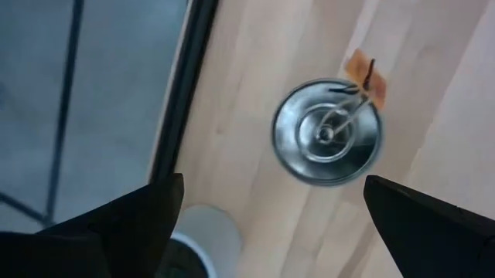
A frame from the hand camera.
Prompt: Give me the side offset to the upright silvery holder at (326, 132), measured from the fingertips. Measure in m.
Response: right by 0.042

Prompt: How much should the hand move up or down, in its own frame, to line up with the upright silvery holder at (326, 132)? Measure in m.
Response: up by 0.003

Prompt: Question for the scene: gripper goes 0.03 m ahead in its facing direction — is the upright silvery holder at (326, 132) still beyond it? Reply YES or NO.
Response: YES.

